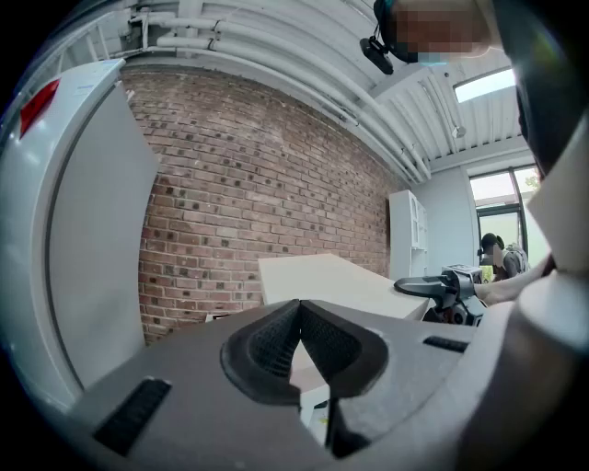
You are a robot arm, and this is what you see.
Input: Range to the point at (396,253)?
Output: 1388 millimeters
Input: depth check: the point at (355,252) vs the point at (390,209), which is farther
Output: The point at (390,209)
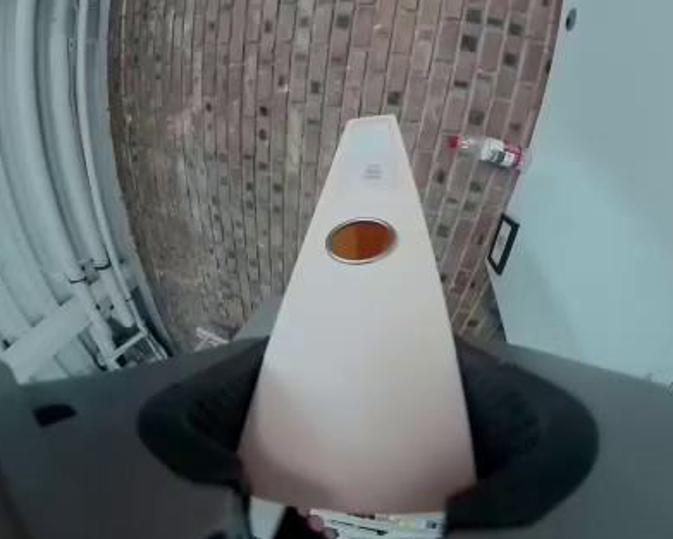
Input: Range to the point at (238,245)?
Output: 1117 millimeters
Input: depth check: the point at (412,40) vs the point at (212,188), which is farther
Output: The point at (212,188)
